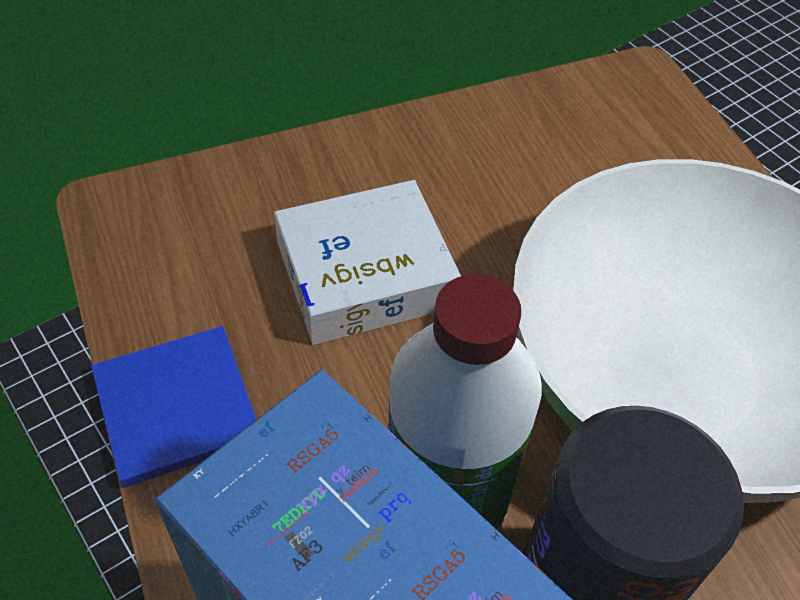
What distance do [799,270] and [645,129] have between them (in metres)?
0.15

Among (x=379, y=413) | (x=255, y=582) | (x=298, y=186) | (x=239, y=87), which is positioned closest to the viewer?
(x=255, y=582)

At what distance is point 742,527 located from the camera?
0.45m

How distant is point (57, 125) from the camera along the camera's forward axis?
1.85 metres

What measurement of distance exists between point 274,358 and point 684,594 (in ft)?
0.81

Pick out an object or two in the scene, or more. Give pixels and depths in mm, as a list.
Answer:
- tile (172, 404): 466 mm
- can (636, 508): 318 mm

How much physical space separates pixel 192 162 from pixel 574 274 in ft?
0.81

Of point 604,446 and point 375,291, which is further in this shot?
point 375,291

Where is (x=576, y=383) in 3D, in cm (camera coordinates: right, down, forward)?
(9.1, 4.3, 47.8)

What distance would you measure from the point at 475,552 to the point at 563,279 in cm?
26.6

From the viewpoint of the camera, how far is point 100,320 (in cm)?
50.5

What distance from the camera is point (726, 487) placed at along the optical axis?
323mm

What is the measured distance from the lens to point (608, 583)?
32.2 cm

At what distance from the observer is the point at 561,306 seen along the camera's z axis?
49.8cm

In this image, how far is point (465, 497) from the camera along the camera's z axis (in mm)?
375

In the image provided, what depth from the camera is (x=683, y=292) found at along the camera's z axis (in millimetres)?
522

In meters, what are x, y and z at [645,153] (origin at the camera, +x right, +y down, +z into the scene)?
(0.158, -0.094, 0.596)

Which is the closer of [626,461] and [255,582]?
[255,582]
